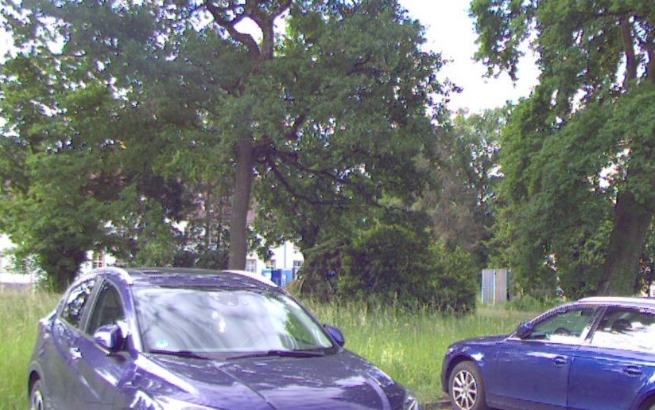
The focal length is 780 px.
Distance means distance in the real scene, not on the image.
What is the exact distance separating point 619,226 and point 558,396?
63.3 feet

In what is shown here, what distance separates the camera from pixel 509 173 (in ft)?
97.5

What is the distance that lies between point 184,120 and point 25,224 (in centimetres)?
2682

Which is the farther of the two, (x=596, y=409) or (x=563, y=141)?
(x=563, y=141)

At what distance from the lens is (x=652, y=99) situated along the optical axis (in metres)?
21.5

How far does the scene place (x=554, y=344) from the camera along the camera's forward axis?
778cm

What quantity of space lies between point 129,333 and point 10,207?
43452 mm

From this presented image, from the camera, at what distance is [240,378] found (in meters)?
4.23

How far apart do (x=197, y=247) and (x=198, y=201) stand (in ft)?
9.78

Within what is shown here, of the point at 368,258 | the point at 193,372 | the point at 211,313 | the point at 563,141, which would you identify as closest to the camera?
the point at 193,372

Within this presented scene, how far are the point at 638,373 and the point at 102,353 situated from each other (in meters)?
4.57

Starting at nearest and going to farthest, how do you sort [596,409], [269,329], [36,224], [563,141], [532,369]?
1. [269,329]
2. [596,409]
3. [532,369]
4. [563,141]
5. [36,224]

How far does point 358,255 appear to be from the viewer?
104ft

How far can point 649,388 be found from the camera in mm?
6936

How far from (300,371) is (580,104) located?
67.8 ft

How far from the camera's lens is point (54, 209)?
5198cm

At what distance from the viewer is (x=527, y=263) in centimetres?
2850

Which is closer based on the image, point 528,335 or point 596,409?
point 596,409

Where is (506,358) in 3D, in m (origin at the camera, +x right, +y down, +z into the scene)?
(1.91, 1.57, 8.23)

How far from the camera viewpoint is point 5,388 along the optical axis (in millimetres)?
7680

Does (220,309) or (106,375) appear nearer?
(106,375)

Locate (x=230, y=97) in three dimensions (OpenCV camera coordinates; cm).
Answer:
(-229, -239, 1861)

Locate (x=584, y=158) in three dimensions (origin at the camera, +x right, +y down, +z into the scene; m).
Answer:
(7.35, -1.23, 22.56)
